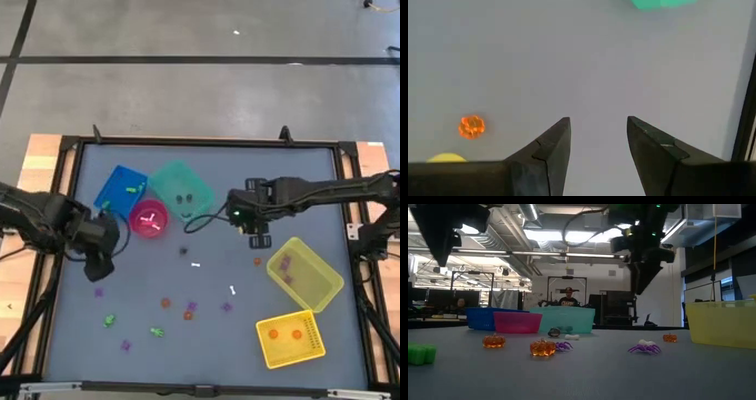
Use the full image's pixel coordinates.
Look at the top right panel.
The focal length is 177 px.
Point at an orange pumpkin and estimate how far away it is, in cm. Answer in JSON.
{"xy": [472, 126], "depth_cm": 17.9}
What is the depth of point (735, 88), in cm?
27.3
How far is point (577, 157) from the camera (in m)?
0.22
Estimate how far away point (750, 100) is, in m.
0.28
